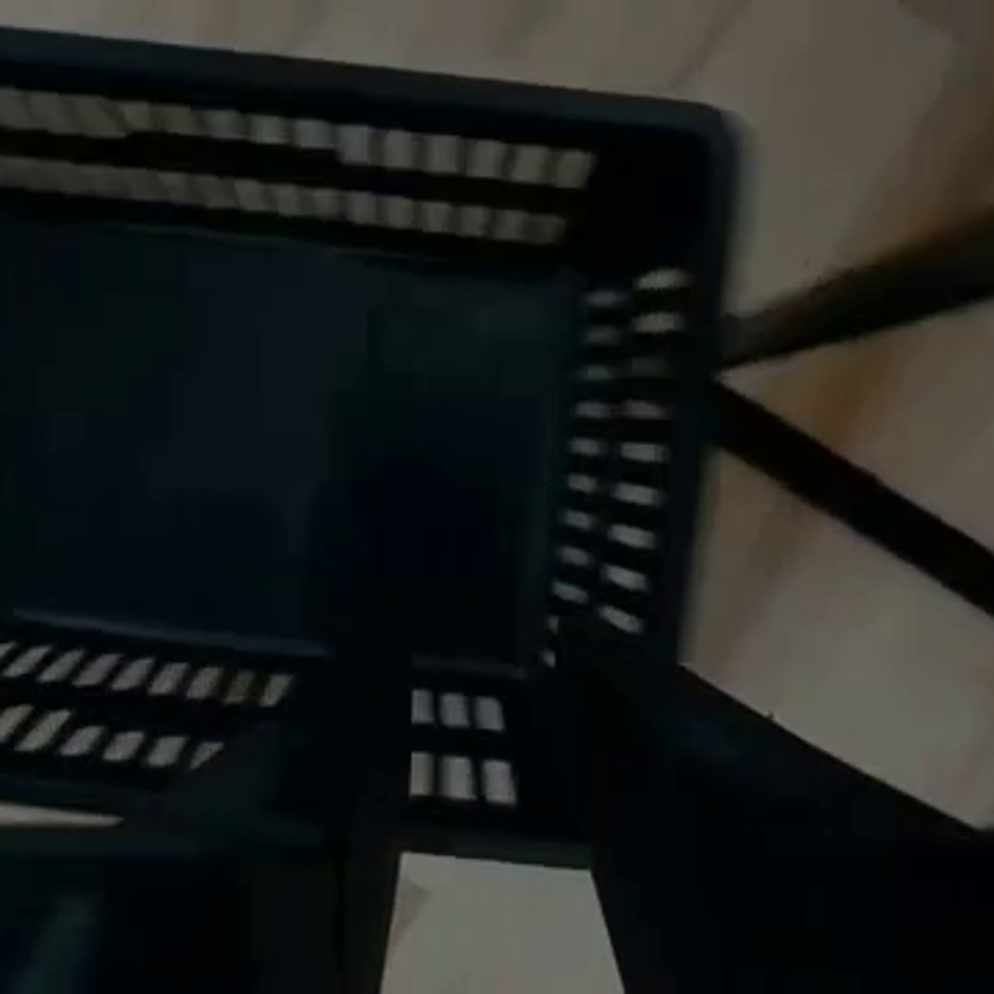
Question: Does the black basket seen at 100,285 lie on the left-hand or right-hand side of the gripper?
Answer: left

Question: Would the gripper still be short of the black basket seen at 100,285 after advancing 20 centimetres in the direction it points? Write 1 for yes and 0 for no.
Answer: 0

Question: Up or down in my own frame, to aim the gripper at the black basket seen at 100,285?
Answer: up

